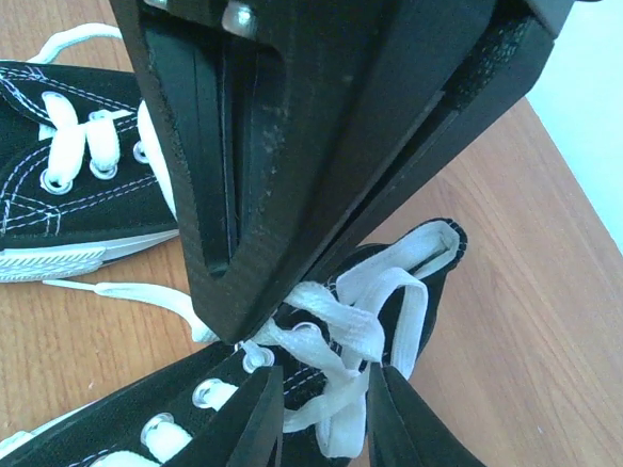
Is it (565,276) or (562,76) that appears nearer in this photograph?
(565,276)

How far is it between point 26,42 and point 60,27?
0.020 m

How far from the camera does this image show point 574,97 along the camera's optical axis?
43.5 centimetres

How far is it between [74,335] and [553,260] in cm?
33.6

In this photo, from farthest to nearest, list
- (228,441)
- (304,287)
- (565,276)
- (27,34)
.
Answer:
(565,276) > (27,34) > (304,287) > (228,441)

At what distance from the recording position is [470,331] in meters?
0.257

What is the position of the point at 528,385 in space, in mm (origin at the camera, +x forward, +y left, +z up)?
(259, -138, -97)

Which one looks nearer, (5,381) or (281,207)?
(281,207)

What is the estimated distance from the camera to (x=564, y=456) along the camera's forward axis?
247 mm

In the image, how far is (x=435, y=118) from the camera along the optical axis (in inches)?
2.63

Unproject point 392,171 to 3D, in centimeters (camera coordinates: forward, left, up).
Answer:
(7.2, -1.4, 1.1)

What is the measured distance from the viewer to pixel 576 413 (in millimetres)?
268

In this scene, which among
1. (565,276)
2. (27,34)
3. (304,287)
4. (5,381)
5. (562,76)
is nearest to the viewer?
(304,287)

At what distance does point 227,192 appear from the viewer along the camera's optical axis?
0.282ft

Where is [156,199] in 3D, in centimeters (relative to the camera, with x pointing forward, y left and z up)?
(16.4, 6.1, 1.3)

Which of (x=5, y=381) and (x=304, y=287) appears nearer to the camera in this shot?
(x=304, y=287)

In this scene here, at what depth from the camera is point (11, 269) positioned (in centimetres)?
14.3

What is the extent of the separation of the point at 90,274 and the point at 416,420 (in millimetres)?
150

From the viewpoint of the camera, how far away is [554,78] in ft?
1.470

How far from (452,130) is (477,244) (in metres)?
0.249

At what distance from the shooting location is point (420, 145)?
69 millimetres

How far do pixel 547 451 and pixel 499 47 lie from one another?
0.874ft

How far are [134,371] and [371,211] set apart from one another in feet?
0.431
